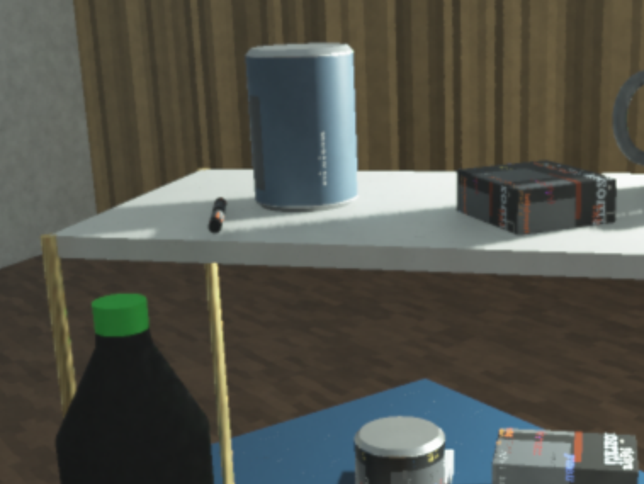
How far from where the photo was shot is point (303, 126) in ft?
2.330

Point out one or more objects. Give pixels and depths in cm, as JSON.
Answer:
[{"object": "box", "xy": [536, 196], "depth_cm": 63.2}, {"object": "can", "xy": [303, 126], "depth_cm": 71.0}]

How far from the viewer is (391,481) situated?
2.684ft

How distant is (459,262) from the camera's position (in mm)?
612

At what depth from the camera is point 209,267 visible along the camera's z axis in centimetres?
93.8

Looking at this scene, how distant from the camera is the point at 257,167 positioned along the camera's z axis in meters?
0.737

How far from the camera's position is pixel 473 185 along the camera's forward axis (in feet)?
2.236

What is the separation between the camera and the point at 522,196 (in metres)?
0.628

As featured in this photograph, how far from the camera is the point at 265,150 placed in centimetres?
72.4
